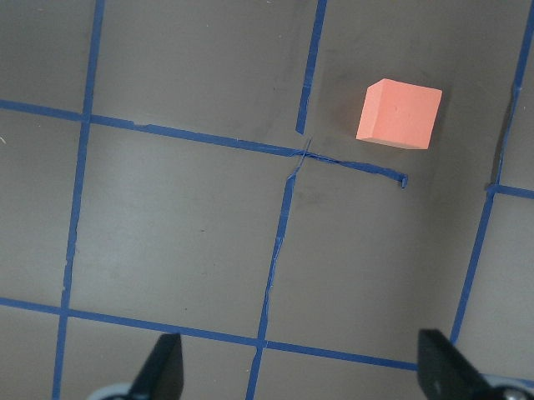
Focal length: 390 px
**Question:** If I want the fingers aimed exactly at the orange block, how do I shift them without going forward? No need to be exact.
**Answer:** 12 centimetres to the right, then 12 centimetres up

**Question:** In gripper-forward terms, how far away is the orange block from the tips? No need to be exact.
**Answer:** 24 centimetres

